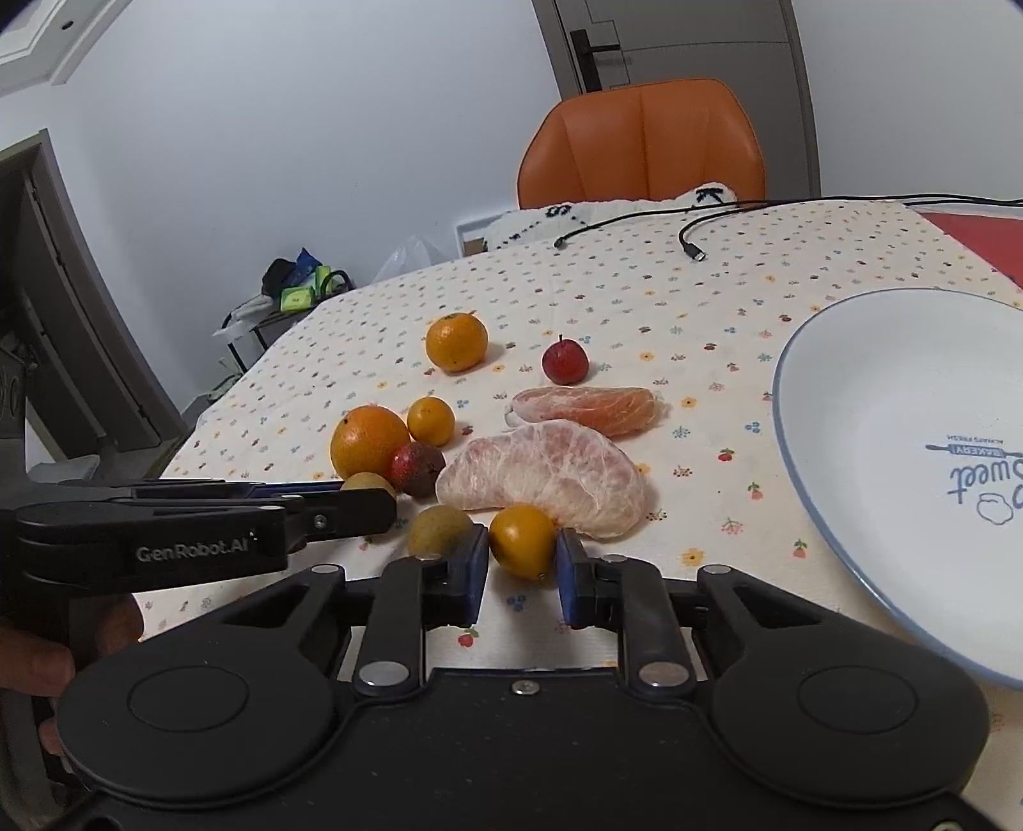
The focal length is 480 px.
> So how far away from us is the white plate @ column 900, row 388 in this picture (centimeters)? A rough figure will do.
The camera is 17 cm from the white plate @ column 900, row 388.
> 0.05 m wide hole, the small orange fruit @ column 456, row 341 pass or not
Yes.
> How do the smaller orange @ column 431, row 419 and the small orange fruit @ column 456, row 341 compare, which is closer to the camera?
It's the smaller orange.
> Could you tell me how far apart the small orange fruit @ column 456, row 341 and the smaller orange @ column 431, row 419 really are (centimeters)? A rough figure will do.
Close to 7 cm.
